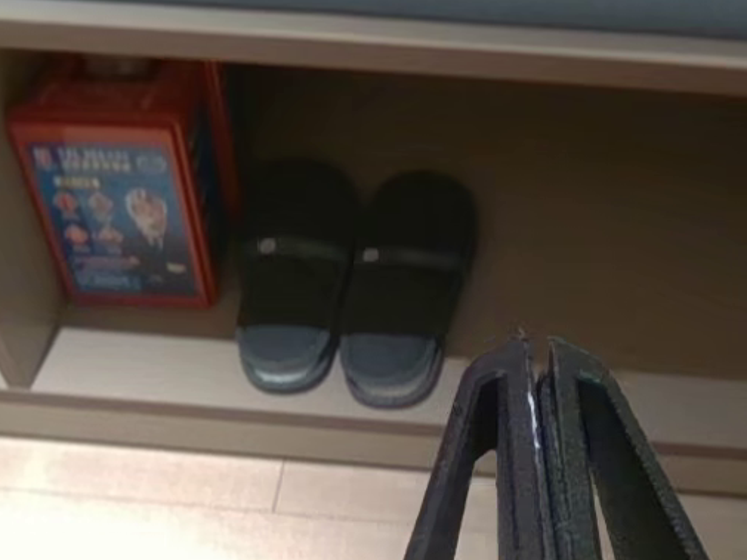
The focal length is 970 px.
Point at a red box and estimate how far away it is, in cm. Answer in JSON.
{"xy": [123, 141], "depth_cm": 74.4}
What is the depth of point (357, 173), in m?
0.979
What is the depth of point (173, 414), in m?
0.828
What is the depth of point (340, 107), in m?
1.037
